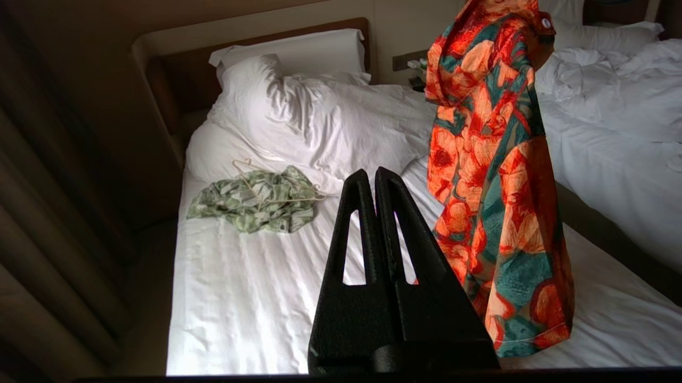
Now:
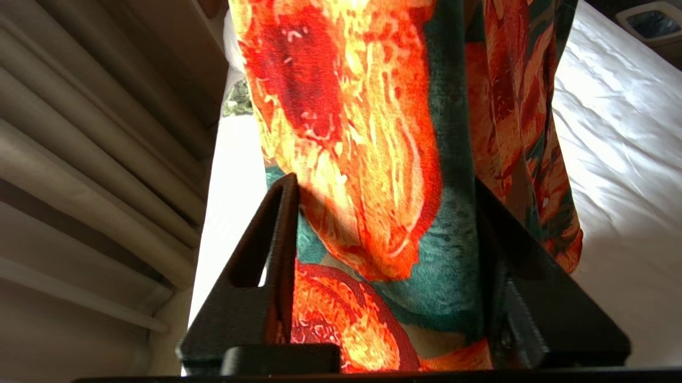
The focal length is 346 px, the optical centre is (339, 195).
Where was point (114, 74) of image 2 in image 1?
[55, 174]
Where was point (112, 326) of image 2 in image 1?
out of view
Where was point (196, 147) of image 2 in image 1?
[122, 251]
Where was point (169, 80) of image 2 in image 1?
[104, 184]
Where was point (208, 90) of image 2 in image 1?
[140, 196]
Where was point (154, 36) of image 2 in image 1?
[98, 143]
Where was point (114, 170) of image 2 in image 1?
[46, 269]
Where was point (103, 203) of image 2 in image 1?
[32, 304]
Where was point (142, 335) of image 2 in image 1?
out of view
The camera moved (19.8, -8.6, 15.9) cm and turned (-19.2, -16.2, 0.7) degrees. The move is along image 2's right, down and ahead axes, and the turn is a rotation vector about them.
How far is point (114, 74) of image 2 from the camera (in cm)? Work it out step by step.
Match in image 1: (55, 174)
Lens distortion: small
Without the rotation = (55, 174) rotated by (19.2, 16.2, -0.7) degrees = (177, 67)
Shift in x = 177 - 114 = 63 px
Pixels from centre = 177 - 339 = -162 px
Depth = (focal length · move right - pixels from centre · move ahead) / shift = (346 · 19.8 - (-162) · 15.9) / 63 = (6850.8 - (-2575.8)) / 63 = 9426.6 / 63 = 149.6 cm
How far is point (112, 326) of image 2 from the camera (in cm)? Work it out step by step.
Match in image 1: out of view, so can't triangulate
Estimated depth ≈ 120.4 cm
